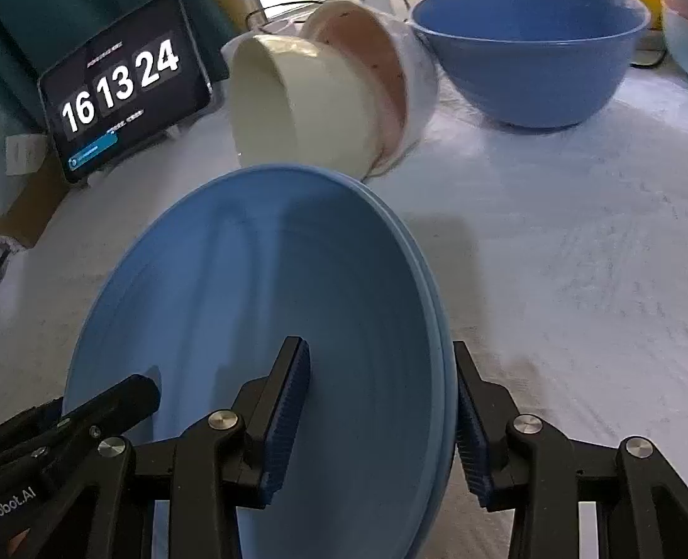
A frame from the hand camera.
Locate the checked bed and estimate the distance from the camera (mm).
I can't find the checked bed in this picture.
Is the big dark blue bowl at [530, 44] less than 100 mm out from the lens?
nope
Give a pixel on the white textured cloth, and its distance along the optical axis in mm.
[661, 276], 139 mm
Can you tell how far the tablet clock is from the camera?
388 mm
